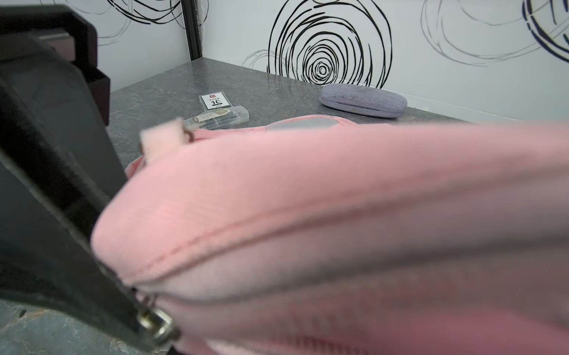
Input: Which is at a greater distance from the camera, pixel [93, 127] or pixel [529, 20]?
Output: Pixel [529, 20]
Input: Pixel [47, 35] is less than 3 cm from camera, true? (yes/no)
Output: No
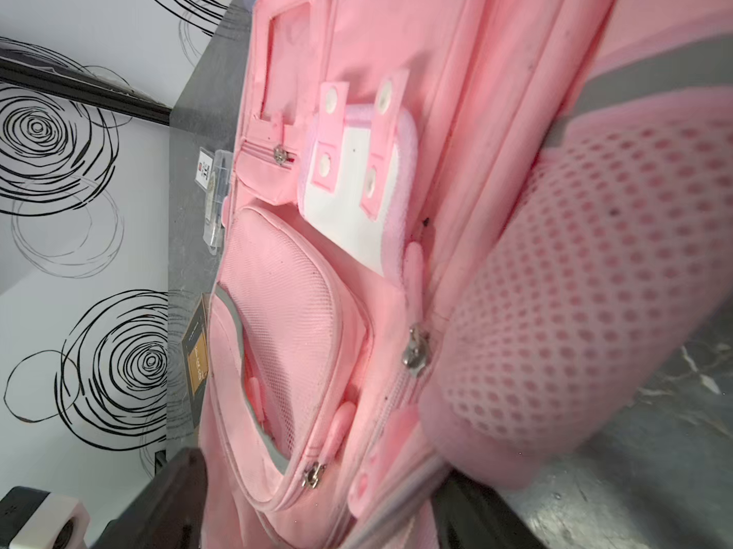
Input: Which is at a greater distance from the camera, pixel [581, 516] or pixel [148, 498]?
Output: Pixel [581, 516]
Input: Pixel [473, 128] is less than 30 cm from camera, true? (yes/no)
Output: Yes
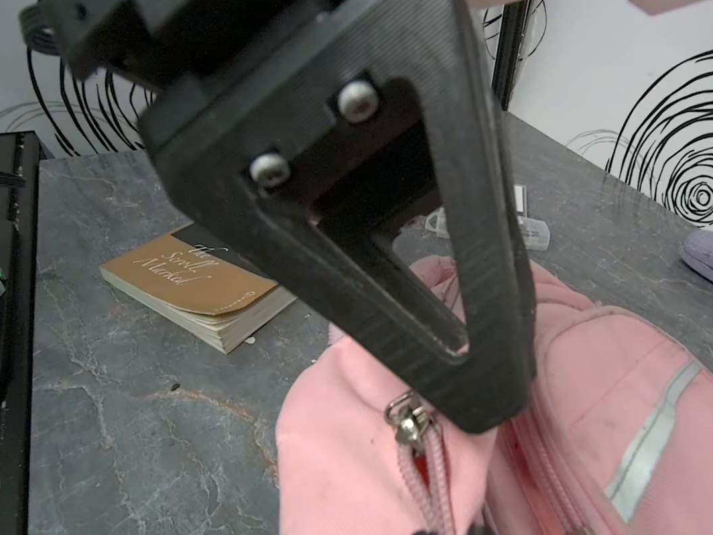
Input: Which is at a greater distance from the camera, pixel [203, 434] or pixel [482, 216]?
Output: Pixel [203, 434]
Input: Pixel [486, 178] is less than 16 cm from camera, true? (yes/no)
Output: Yes
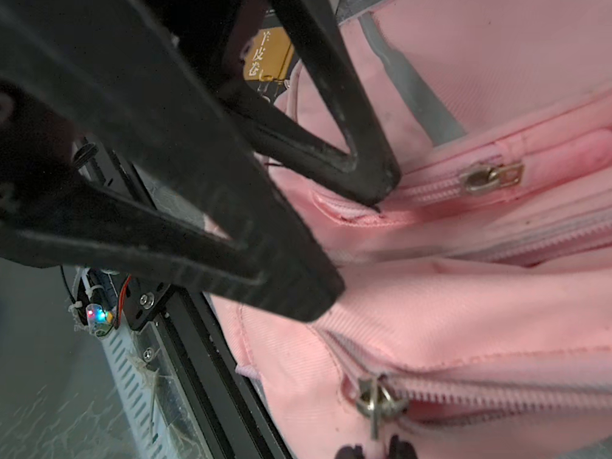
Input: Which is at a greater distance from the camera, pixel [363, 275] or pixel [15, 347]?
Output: Pixel [15, 347]
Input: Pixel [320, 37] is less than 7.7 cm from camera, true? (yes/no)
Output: No
